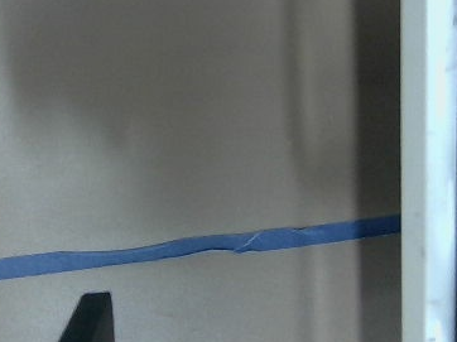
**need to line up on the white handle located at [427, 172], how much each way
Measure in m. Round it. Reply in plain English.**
0.03 m right and 0.05 m up to line up with the white handle located at [427, 172].

